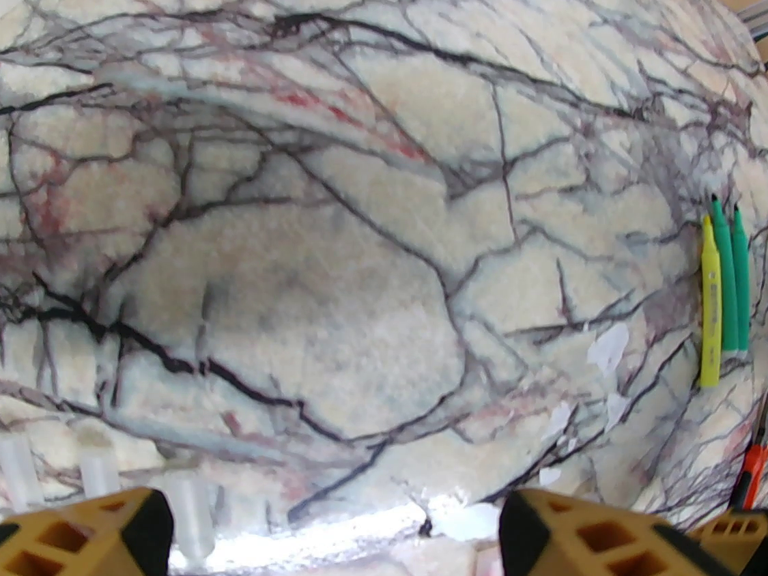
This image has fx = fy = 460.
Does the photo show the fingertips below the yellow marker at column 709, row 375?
yes
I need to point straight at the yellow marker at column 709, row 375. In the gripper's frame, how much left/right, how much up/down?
right: 26.7 centimetres, down: 7.1 centimetres
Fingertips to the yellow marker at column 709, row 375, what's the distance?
29.4 centimetres
